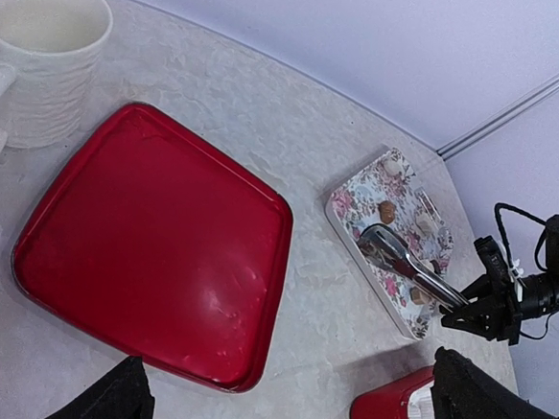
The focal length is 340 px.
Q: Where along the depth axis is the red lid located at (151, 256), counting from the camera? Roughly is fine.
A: 224 mm
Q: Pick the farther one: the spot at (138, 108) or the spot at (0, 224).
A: The spot at (138, 108)
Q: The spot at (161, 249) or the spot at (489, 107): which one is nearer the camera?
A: The spot at (161, 249)
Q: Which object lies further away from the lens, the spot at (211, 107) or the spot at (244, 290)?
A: The spot at (211, 107)
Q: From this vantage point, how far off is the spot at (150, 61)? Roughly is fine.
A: 304 mm
